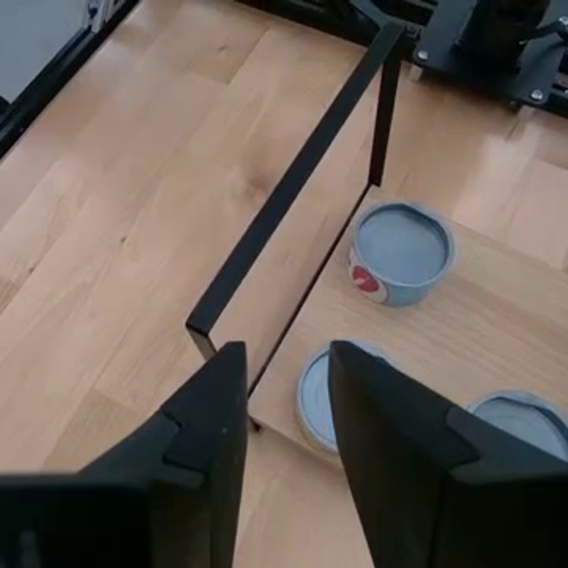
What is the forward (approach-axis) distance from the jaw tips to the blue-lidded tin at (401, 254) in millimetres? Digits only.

221

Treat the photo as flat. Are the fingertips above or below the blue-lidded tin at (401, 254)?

below

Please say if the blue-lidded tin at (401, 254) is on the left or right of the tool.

right

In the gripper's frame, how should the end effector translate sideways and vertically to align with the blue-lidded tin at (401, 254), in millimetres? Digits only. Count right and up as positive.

91, -43

